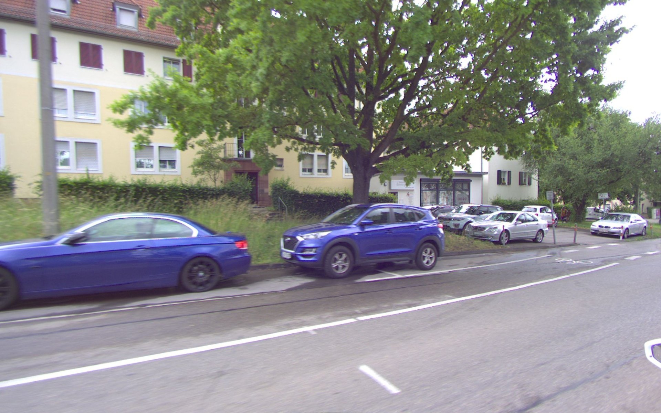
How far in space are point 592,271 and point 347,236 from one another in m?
6.58

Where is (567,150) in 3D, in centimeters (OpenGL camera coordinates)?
(1798, 434, -2599)

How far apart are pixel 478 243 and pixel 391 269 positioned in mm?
6668

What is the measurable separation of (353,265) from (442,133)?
800cm

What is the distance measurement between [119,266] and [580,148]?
31565 millimetres

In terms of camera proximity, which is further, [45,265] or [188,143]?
[188,143]

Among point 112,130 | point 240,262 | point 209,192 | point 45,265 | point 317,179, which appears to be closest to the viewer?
point 45,265

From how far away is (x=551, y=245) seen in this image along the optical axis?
15.1 metres

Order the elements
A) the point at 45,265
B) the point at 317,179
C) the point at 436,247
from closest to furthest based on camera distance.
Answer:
1. the point at 45,265
2. the point at 436,247
3. the point at 317,179

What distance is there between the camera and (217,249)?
240 inches

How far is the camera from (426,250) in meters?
8.77

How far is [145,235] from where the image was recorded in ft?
18.3

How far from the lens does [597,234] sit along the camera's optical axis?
21.1 meters

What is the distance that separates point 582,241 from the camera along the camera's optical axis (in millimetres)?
17087

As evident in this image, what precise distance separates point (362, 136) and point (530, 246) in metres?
8.60

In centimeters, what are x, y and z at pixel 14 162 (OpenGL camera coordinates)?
(-1692, 236, -1804)

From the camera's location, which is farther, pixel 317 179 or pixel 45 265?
pixel 317 179

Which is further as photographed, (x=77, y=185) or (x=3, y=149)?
(x=3, y=149)

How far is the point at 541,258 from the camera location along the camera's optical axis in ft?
35.5

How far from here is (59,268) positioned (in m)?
4.95

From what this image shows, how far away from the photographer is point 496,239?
47.9 feet

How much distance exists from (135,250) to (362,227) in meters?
4.54

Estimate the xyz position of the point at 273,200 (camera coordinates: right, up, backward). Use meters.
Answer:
(-3.94, 0.52, -22.34)
